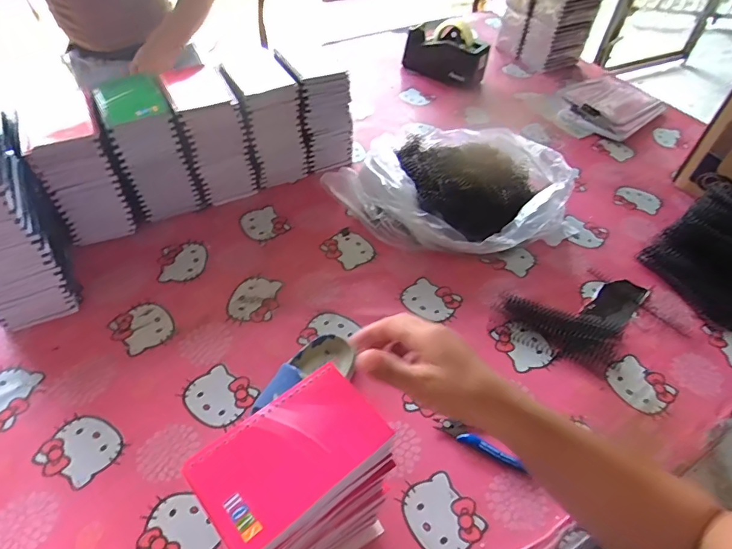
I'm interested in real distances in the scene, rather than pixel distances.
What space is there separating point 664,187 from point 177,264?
0.894 metres

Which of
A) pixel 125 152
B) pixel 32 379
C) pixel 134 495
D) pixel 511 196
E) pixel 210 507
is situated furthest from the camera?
pixel 511 196

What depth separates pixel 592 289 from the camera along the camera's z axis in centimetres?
69.0

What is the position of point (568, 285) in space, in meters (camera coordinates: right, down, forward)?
(0.318, 0.017, 0.713)

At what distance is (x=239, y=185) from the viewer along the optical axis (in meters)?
0.796

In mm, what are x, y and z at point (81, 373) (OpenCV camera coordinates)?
(-360, 126, 575)

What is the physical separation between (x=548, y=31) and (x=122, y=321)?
3.816ft

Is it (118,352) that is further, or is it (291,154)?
(291,154)

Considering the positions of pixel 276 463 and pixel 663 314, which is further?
pixel 663 314

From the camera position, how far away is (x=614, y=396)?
1.907 ft

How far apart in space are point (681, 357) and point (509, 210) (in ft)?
1.035

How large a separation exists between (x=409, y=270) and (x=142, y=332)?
0.390m

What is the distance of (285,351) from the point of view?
2.000 ft

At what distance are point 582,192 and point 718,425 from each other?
0.473m

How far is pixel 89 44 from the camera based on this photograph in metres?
1.057

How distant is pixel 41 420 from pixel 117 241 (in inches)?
11.76

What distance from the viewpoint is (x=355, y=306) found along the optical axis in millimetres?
662

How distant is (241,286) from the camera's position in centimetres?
68.0

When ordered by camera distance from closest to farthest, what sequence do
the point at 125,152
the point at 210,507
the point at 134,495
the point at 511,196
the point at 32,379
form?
1. the point at 210,507
2. the point at 134,495
3. the point at 32,379
4. the point at 125,152
5. the point at 511,196

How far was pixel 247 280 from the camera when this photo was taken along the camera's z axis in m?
0.688

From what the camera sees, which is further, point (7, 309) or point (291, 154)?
point (291, 154)

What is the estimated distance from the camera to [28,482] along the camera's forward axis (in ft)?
1.610

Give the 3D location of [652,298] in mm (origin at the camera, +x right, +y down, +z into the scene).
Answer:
(432, 36, 686)
